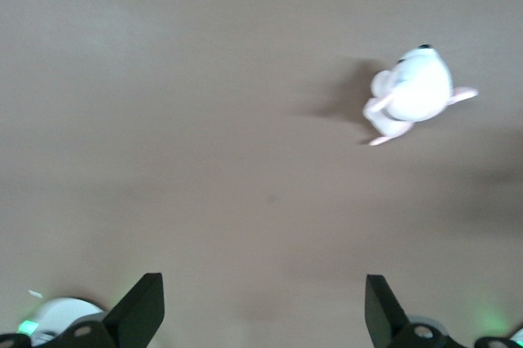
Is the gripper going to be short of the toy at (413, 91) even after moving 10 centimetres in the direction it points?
Yes.

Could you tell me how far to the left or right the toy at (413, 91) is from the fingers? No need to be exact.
Probably 19 centimetres right.

